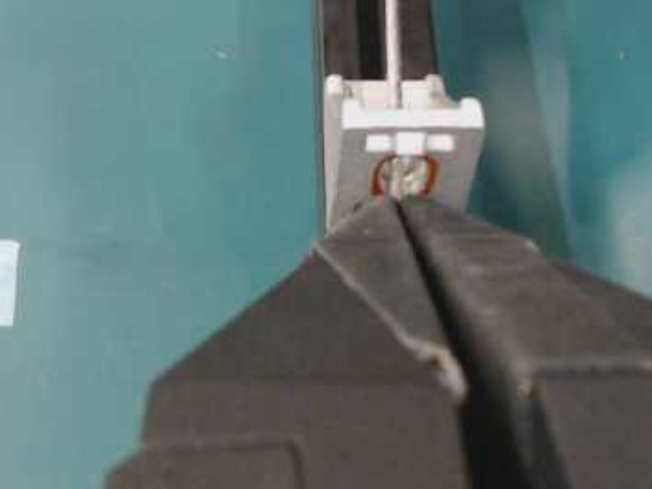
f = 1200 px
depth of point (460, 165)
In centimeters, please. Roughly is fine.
It's about 18 cm away.

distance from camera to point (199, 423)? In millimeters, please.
Depth: 81 mm.

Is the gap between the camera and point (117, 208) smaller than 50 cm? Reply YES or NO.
YES

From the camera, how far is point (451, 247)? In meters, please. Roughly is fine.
Somewhere near 0.13 m.

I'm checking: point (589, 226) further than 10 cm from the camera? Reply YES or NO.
YES

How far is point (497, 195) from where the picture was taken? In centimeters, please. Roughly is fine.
I'd estimate 23 cm.

